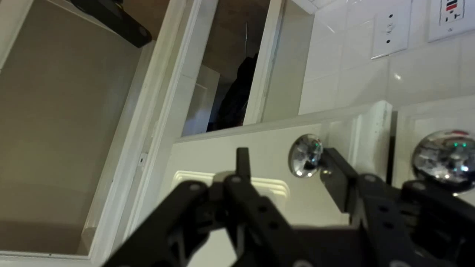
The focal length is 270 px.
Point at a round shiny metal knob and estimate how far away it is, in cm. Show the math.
Position in the image: (307, 147)
Edges: (299, 177), (310, 134)
Apparent span = √((310 - 299)² + (177 - 134)²) = 44 px
Real span ≈ 3.1 cm
Distance from the camera = focal length · real span / apparent span = 270 · 3.1 / 44 = 19.0 cm
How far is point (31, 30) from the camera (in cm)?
249.4
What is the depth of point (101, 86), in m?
2.851
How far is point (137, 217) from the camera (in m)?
1.509
